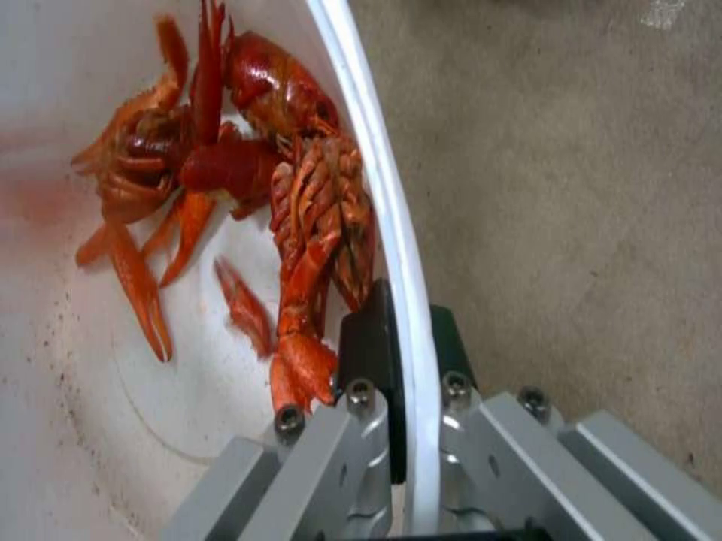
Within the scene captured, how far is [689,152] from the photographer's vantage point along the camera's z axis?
57.5cm

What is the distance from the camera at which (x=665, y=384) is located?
2.051 ft

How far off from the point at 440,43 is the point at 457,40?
0.100ft

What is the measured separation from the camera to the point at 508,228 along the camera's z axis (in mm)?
668

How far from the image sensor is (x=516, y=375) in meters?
0.694

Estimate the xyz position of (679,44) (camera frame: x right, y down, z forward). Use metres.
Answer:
(0.490, -0.266, 0.561)

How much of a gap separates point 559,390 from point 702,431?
229mm

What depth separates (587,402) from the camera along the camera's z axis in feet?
2.167

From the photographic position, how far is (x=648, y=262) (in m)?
0.609

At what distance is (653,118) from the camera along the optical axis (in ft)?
1.911

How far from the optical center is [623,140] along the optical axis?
0.598 m

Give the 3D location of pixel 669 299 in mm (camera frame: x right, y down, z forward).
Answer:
(514, 30, 608)

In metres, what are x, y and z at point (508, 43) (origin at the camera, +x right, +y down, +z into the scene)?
(0.256, -0.300, 0.630)

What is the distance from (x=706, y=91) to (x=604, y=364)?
13.98 inches

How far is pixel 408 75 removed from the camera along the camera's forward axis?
68.6cm

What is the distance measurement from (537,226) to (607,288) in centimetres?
14.0

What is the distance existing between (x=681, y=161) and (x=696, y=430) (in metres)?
0.346

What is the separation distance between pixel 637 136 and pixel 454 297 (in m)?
0.356
